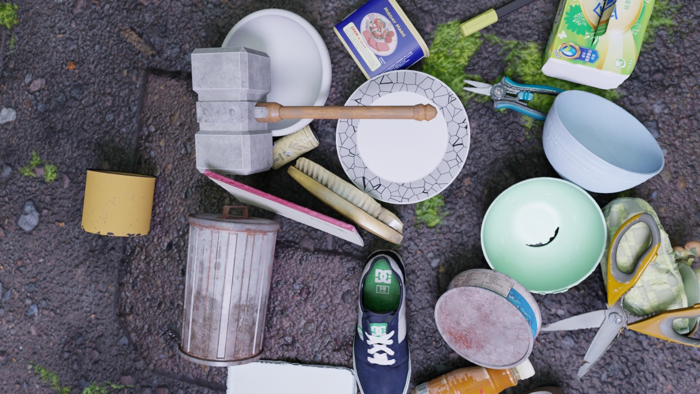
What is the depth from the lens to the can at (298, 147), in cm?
75.5
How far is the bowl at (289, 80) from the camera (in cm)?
73.8
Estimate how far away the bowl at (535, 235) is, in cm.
66.6
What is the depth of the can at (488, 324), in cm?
66.4
